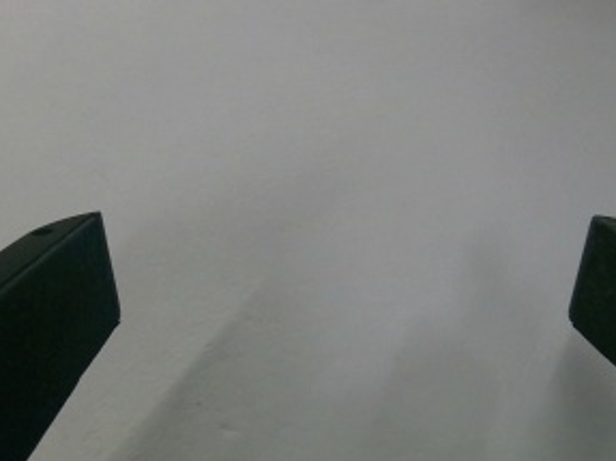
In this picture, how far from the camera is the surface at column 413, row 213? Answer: Somewhere near 142 mm.
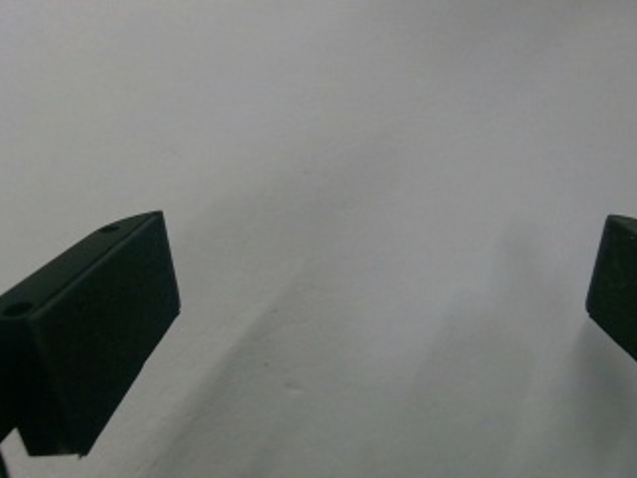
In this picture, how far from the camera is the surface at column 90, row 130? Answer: Somewhere near 178 mm.
